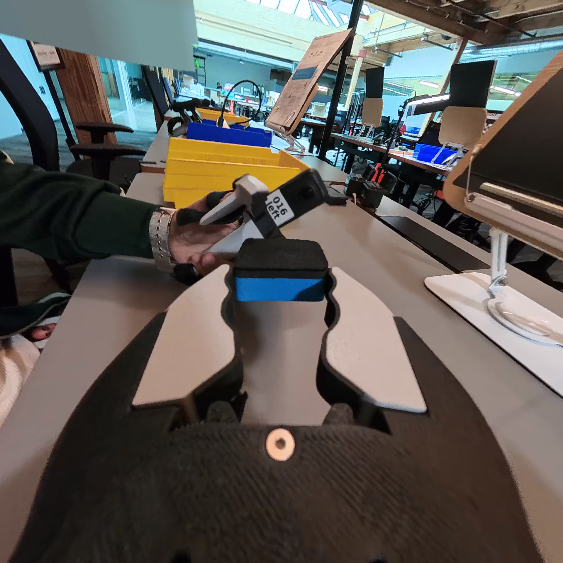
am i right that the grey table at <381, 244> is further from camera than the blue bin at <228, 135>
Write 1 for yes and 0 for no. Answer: 0
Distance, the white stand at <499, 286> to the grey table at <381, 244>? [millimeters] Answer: Roughly 199 millimeters.
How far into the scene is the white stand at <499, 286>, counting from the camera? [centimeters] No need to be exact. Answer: Roughly 38 centimeters.
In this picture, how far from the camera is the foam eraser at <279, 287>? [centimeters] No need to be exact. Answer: Roughly 13 centimeters.
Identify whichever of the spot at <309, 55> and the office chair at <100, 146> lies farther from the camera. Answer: The spot at <309, 55>.
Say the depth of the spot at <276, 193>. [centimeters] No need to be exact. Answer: Roughly 29 centimeters.
